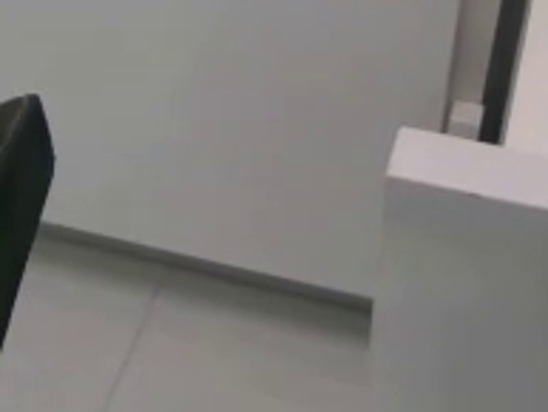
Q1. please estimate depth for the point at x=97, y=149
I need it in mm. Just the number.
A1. 667

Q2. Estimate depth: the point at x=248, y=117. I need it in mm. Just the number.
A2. 599

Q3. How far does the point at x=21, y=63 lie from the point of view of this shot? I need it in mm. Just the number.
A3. 617

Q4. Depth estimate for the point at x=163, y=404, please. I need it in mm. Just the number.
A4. 794

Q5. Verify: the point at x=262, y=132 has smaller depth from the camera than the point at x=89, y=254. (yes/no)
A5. yes

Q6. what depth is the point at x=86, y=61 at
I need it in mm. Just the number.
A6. 596

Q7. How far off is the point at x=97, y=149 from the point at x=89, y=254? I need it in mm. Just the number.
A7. 237

